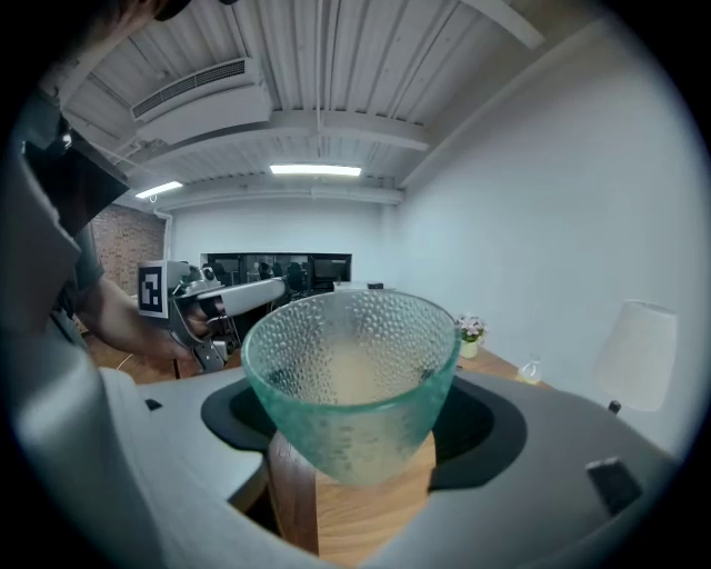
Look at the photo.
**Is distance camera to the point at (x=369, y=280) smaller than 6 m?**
yes

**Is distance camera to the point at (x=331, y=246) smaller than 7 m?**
yes

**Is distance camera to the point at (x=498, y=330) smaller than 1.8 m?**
yes

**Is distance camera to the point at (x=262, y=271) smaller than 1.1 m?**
no

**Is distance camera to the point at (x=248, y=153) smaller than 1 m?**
no

